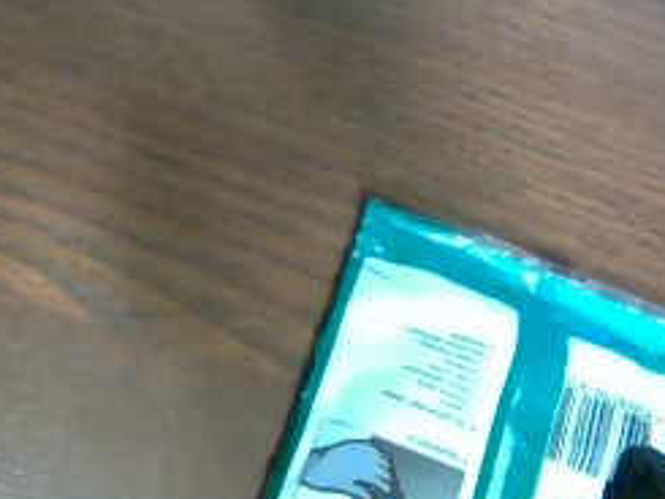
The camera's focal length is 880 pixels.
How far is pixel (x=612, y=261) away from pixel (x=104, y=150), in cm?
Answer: 20.1 centimeters
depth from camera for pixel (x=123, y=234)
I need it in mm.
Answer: 316 millimeters
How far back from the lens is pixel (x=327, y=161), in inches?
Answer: 13.4 inches
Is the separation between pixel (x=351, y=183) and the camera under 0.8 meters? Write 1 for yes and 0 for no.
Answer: 1
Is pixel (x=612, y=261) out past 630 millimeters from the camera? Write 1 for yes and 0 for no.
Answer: 0
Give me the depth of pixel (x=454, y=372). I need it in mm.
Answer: 318 millimeters
